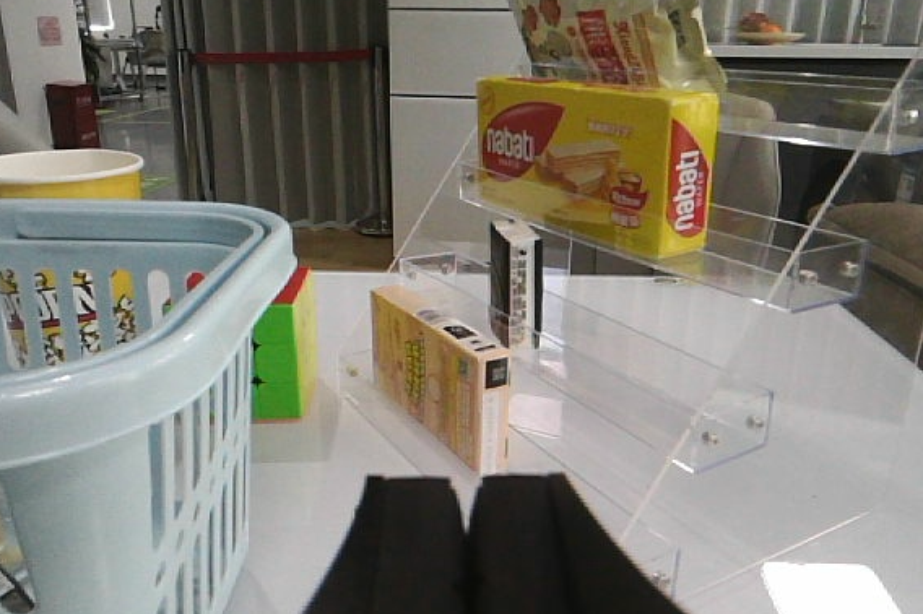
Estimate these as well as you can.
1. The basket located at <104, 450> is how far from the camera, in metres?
Roughly 0.228 m.
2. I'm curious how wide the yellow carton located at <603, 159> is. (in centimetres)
Maybe 9.0 cm.
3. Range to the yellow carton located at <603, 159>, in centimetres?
I'd estimate 48.1 cm.
